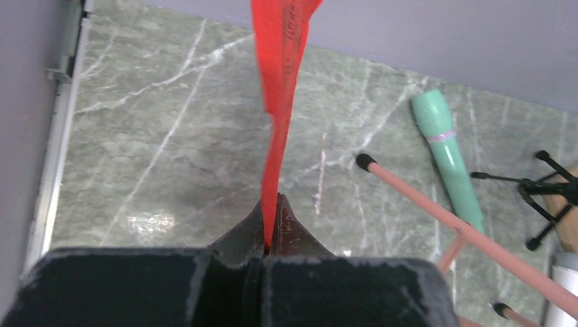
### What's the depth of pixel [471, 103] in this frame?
475 millimeters

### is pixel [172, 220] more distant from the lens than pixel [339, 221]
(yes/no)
no

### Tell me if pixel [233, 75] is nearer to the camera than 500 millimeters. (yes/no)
yes

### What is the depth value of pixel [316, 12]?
341 millimeters

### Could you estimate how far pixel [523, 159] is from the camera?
500 millimeters

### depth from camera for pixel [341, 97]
398 millimeters

